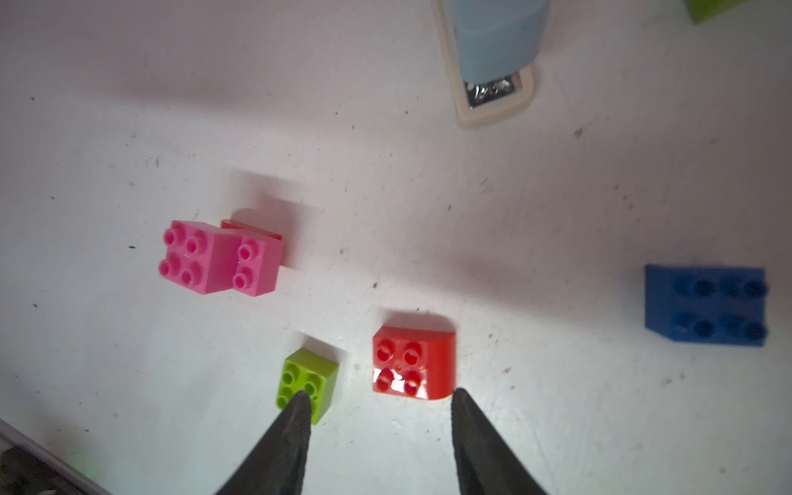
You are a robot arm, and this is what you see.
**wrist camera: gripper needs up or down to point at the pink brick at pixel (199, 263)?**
up

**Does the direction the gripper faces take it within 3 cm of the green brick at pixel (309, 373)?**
no

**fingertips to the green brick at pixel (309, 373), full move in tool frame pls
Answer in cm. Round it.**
left: 5 / down: 6 / forward: 6

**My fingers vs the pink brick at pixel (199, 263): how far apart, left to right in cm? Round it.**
left: 10

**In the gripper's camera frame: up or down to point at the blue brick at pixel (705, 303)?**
up

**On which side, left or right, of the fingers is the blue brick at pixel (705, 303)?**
right

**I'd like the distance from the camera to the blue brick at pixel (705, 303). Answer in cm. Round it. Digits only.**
12

